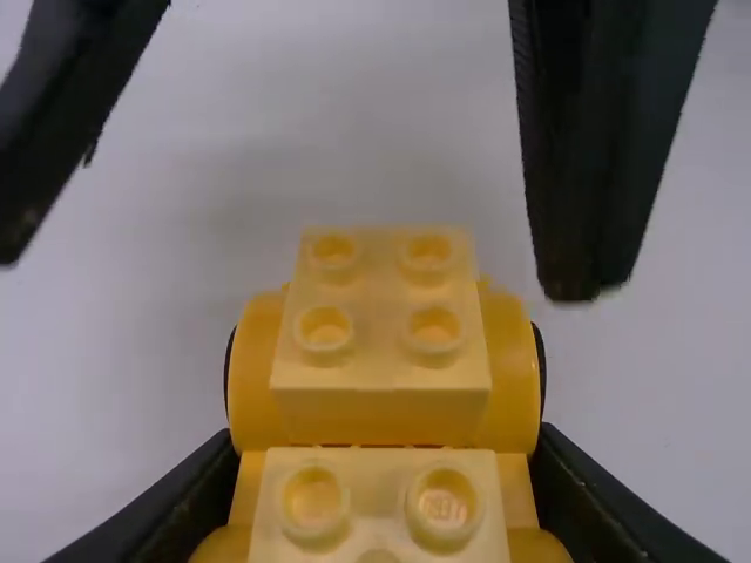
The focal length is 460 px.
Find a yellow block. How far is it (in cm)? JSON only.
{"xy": [364, 504], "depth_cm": 6.1}
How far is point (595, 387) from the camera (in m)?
0.112
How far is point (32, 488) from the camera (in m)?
0.100
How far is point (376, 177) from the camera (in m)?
0.163
